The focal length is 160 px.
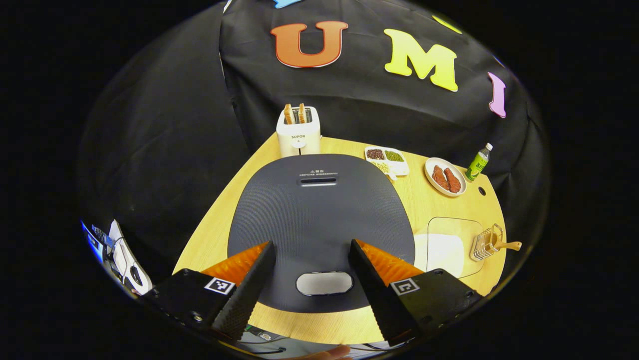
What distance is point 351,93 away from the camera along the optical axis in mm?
524

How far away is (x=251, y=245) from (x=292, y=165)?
0.152 m

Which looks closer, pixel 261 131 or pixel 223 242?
pixel 223 242

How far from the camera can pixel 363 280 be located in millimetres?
102

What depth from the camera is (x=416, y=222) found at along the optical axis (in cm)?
35.8

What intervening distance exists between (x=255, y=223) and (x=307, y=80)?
59.8cm

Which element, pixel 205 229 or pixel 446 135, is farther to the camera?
pixel 446 135

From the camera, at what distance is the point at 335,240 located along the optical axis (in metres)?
0.159

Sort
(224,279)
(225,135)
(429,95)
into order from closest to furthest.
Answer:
(224,279) < (429,95) < (225,135)

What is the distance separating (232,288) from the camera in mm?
62

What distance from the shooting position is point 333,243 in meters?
0.156

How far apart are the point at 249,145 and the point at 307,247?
808 millimetres

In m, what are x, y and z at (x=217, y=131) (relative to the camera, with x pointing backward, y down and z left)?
(-0.610, -0.264, 0.466)

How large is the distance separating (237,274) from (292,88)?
67.0cm

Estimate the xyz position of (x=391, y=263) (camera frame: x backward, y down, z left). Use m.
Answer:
(-0.101, 0.075, -0.059)

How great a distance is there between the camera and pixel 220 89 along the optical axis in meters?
0.498

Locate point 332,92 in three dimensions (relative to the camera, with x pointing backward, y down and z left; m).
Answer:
(-0.532, -0.389, -0.059)

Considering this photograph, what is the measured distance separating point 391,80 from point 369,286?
0.681 meters

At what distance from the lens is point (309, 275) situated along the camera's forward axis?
13.0 centimetres

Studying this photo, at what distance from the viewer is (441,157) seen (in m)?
0.619

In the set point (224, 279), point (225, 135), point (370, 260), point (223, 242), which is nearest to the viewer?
point (224, 279)

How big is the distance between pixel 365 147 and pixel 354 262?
0.584 meters
